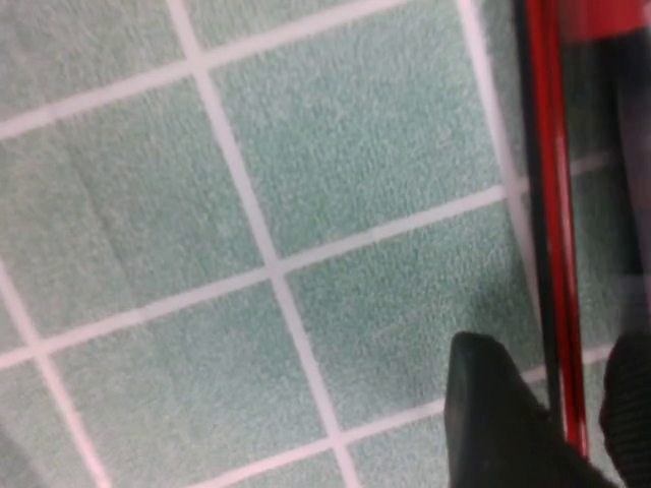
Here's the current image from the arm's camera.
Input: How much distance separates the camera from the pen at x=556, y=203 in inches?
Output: Along the camera's viewing axis, the pen at x=556, y=203 is 4.4 inches out.
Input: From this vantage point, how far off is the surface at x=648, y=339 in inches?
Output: The camera depth at the surface at x=648, y=339 is 4.3 inches.
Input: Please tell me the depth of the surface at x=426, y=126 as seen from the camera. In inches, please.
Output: Measured from the camera, the surface at x=426, y=126 is 4.3 inches away.
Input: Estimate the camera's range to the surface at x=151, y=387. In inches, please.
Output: The estimated depth of the surface at x=151, y=387 from the camera is 4.5 inches.
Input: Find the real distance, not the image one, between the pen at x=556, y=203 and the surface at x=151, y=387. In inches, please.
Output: From the pen at x=556, y=203 to the surface at x=151, y=387 it is 3.2 inches.
